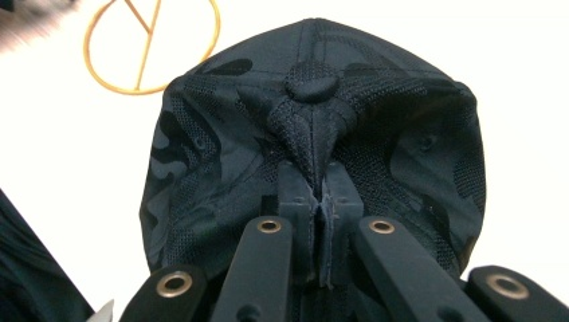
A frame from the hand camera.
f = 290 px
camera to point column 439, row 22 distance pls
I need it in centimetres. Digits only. 29.4
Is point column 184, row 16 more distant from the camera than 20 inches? no
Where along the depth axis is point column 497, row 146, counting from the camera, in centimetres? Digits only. 25.0
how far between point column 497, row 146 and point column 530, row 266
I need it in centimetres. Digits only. 9.7
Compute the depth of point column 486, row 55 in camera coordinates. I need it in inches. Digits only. 10.9
